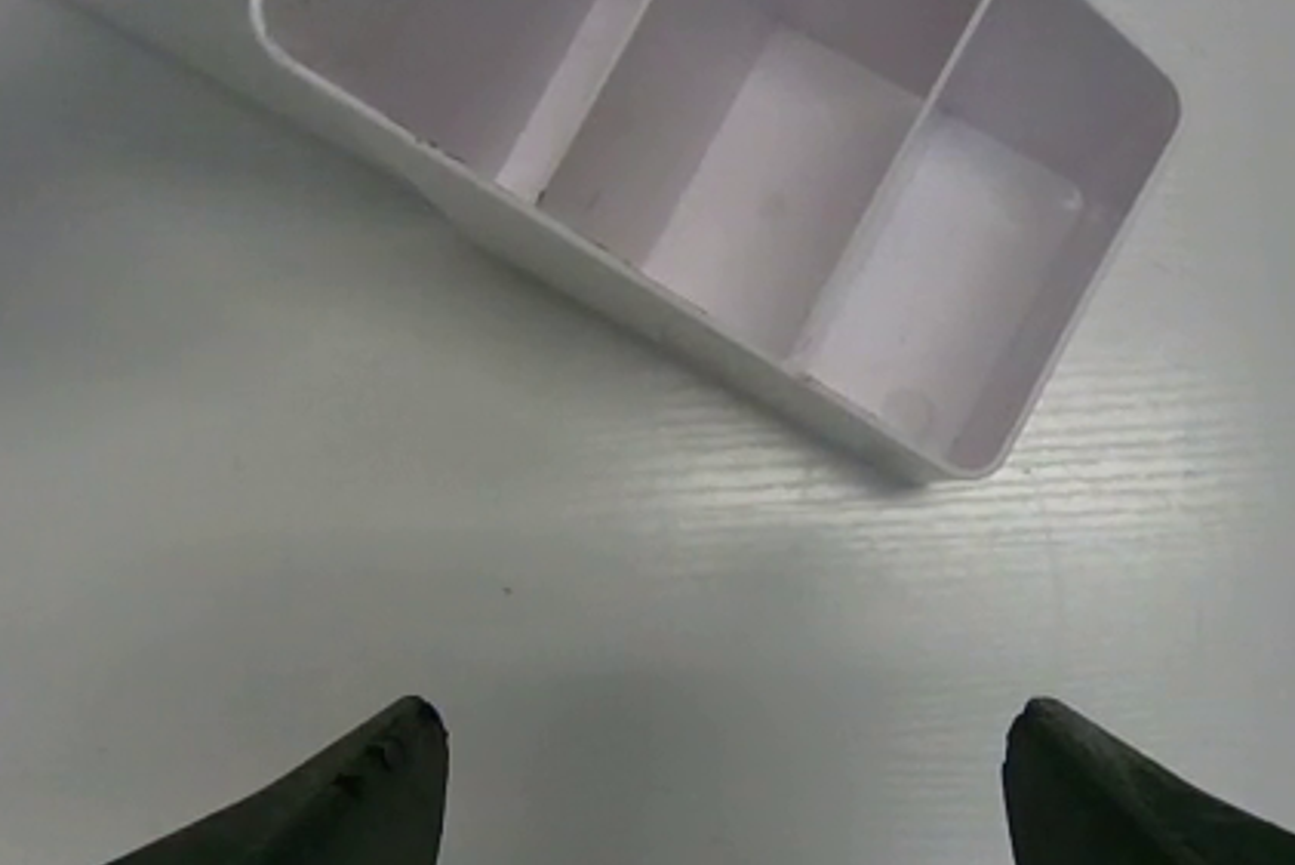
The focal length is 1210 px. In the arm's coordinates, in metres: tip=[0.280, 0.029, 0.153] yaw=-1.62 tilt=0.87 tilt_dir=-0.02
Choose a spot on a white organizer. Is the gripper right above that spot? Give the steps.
White organizer: at (699, 143)
Going straight down, the gripper lands at: (752, 641)
Error right in the picture ≈ -0.011 m
Error up in the picture ≈ 0.126 m
Picture right, in the arm's axes = (cos(yaw), sin(yaw)) = (cos(-1.62), sin(-1.62)) = (-0.049, -0.999)
Picture up, in the arm's axes = (-sin(yaw), cos(yaw)) = (0.999, -0.049)
Move = error right × picture right + error up × picture up = -0.011 × (-0.049, -0.999) + 0.126 × (0.999, -0.049) = (0.126, 0.005) m
New position = tip + move = (0.280, 0.029) + (0.126, 0.005) = (0.406, 0.034) m
Distance to move = √(0.126² + 0.005²) = 0.126 m
Lined up (within 0.02 m)? 0.126 ≥ 0.02, so no
